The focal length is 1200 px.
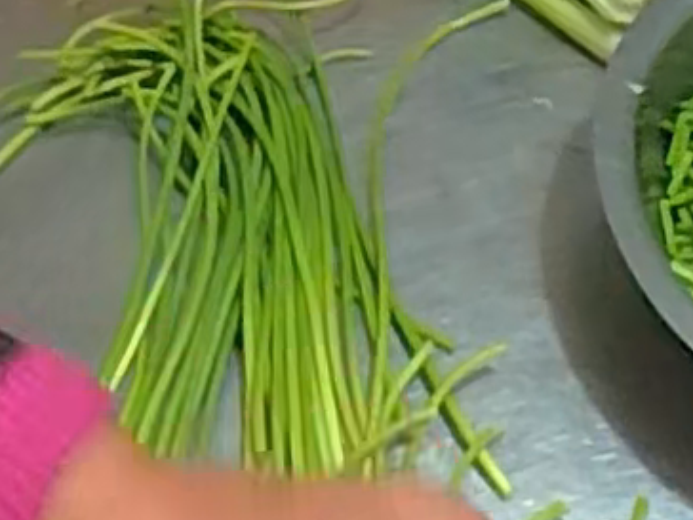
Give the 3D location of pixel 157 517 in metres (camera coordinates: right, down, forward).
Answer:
(-0.062, 0.084, 0.415)

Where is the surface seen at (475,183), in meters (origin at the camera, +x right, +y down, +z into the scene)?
(0.079, -0.048, 0.734)

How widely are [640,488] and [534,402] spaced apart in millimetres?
71

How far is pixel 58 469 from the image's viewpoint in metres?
0.404

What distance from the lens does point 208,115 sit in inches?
29.32

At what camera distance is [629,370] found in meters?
0.640

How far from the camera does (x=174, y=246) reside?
70.5 cm

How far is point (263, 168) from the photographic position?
72.4 centimetres

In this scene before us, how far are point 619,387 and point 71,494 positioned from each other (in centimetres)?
32.9

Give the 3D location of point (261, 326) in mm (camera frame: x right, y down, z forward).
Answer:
(-46, 35, 674)

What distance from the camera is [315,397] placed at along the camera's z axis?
65.4 centimetres

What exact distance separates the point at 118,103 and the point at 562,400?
1.112 ft

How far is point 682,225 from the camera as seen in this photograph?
666 mm

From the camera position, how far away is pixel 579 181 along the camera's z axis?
0.715m

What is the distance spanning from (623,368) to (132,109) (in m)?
0.348

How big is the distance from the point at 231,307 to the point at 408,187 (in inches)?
5.45

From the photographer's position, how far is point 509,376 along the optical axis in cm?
65.6
